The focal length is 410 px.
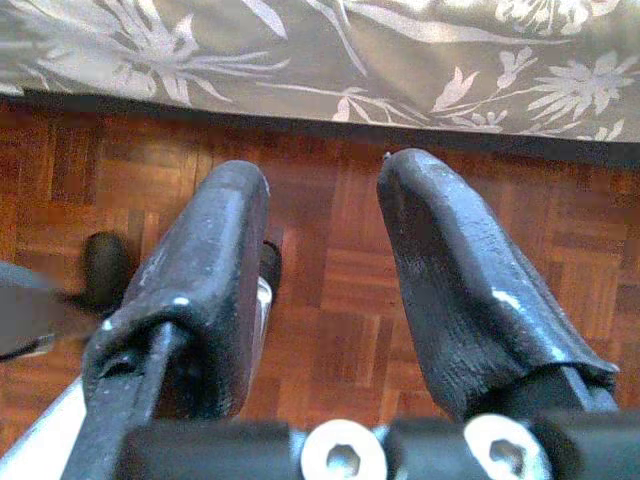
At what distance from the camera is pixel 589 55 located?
13.26 inches

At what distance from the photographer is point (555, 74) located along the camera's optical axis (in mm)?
362

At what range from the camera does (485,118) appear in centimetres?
44.4

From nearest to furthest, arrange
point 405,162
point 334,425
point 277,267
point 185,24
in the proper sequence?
point 334,425, point 405,162, point 185,24, point 277,267

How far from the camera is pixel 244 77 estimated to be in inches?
15.55

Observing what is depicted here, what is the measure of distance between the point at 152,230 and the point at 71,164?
0.581ft

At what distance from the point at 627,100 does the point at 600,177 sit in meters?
0.365

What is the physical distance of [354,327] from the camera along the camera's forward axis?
2.328 feet

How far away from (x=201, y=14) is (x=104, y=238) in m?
0.463

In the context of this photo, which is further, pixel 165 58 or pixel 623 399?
pixel 623 399

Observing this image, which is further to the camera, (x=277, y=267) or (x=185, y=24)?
(x=277, y=267)

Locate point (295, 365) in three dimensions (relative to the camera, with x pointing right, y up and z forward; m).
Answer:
(-0.043, -0.234, 0.723)

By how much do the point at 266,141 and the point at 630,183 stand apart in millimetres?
644

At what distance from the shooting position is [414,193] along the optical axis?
77mm

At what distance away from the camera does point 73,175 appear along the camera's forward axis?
2.237 feet

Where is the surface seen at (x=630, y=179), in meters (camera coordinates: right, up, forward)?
(0.550, 0.099, 0.703)

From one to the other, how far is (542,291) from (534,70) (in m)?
0.371

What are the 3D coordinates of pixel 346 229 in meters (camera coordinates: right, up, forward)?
(0.046, 0.011, 0.689)

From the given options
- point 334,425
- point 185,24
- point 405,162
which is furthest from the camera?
point 185,24

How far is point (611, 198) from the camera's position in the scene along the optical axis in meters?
0.709

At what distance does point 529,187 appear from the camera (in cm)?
70.8

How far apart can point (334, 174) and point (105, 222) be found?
15.84 inches

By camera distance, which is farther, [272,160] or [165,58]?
[272,160]
